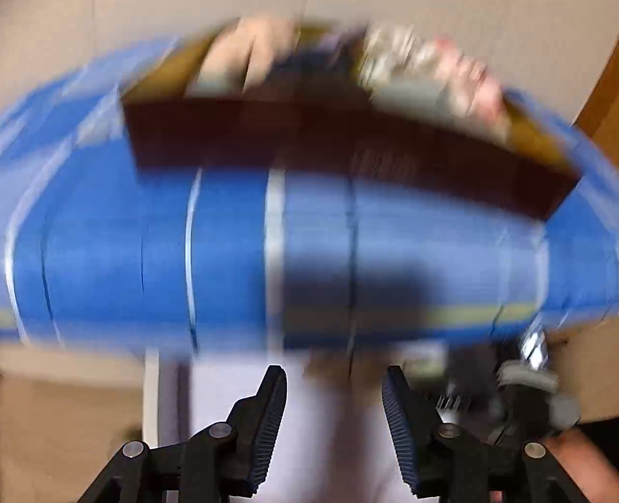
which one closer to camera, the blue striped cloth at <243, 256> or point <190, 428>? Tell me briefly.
It's the blue striped cloth at <243, 256>.

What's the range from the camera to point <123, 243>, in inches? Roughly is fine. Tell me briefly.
Its depth is about 5 in.

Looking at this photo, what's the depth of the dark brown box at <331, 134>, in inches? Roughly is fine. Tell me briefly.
The dark brown box at <331, 134> sits about 5 in away.

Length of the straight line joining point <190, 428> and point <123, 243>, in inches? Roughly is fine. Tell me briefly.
About 10 in apart.

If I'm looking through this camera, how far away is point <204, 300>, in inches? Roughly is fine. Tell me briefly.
Point <204, 300> sits about 5 in away.

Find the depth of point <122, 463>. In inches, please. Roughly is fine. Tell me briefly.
Estimated at 2 in.

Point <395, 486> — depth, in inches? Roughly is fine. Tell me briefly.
It's about 10 in away.

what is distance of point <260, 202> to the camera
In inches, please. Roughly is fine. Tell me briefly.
6 in or so.

